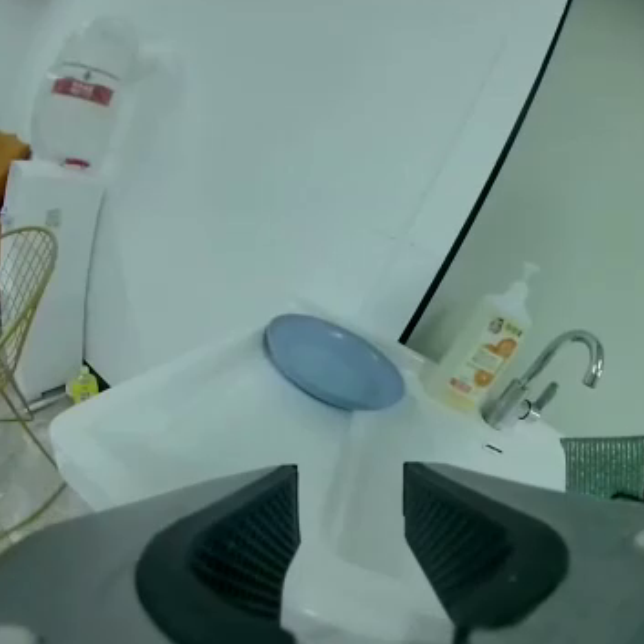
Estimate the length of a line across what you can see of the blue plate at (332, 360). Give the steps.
Actual size: about 24.3 cm
Opposite edges: (265, 331), (400, 399)
Size in the image = sqrt((400 - 265)^2 + (399 - 331)^2) = 151 px
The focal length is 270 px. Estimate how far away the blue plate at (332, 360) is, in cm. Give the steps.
Distance from the camera = focal length * actual size / size in the image = 270 * 24.3 / 151 = 43.5 cm
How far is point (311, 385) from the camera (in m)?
0.366
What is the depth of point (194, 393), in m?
0.261
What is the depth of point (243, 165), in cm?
57.8
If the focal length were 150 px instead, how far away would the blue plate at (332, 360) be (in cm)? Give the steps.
Distance from the camera = focal length * actual size / size in the image = 150 * 24.3 / 151 = 24.1 cm
